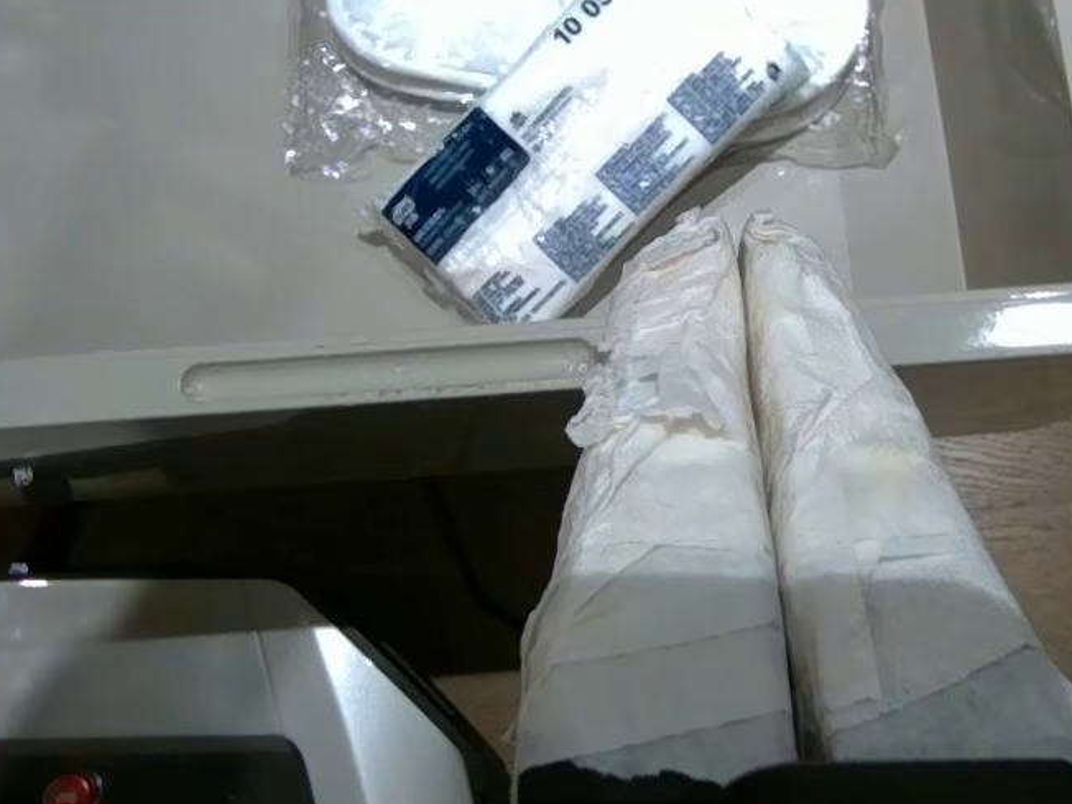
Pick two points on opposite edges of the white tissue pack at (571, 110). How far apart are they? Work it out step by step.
Physical size ≈ 9.4 cm
Edge pixels: (518, 63), (669, 197)
Size in pixels = √((669 − 518)² + (197 − 63)²) = 202 px
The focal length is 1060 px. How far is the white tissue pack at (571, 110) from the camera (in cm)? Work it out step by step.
Depth = focal length × physical size / size in pixels = 1060 × 9.4 / 202 = 49.3 cm
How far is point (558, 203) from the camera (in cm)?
49.1
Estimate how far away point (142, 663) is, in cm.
62.3
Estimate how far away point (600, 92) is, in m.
0.487
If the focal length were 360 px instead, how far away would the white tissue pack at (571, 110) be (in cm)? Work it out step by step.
Depth = focal length × physical size / size in pixels = 360 × 9.4 / 202 = 16.8 cm
